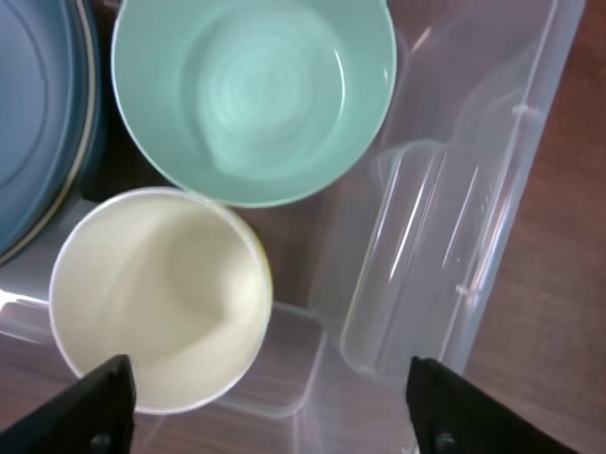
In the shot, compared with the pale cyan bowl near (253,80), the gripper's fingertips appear lower.
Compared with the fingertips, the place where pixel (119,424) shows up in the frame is lower.
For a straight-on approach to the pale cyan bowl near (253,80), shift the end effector 1.6 cm to the left and 5.1 cm up.
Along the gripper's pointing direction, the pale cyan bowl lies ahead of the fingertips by 16.0 cm.
